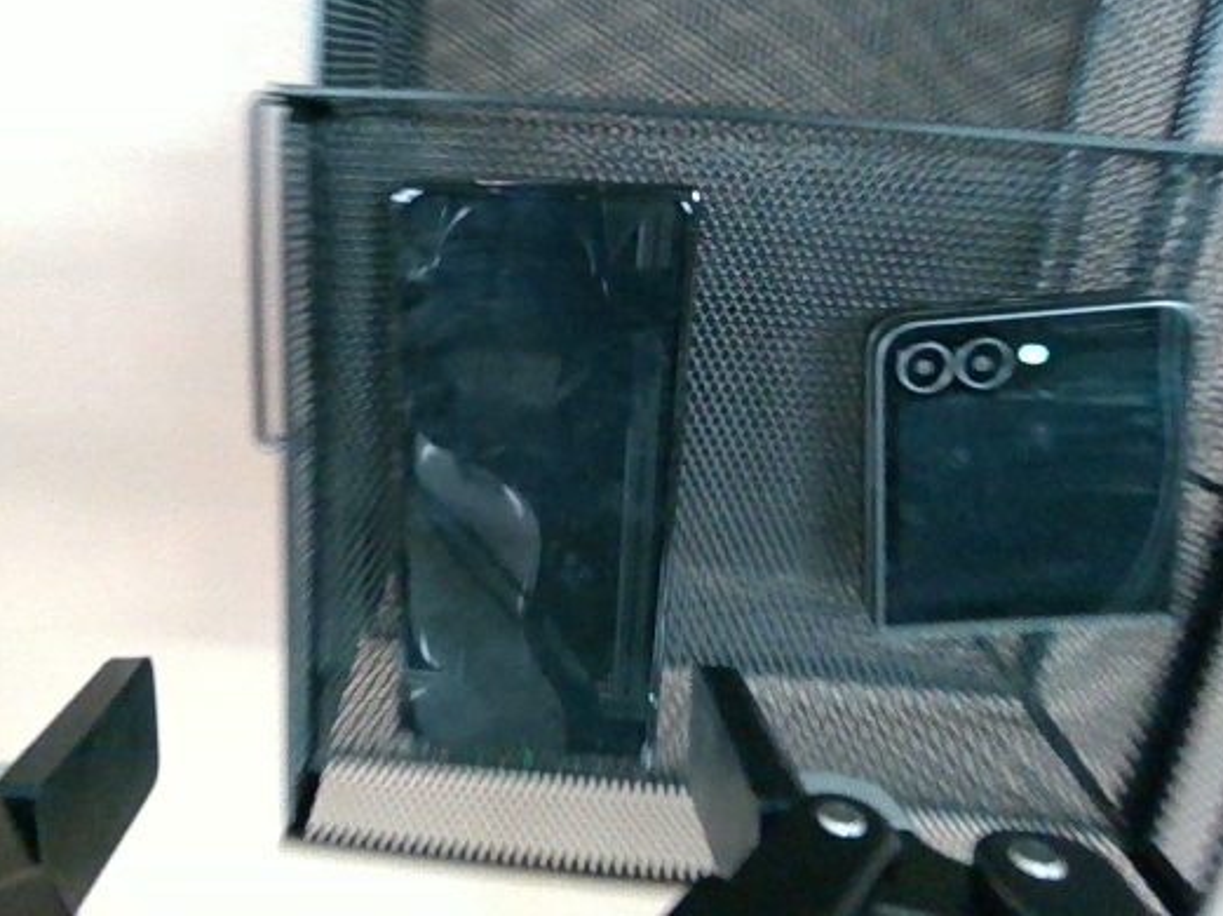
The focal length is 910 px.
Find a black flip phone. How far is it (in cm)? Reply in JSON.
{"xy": [1026, 423], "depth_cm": 21.5}
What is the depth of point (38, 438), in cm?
38.7
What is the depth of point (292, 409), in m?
0.23
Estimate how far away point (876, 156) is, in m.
0.21
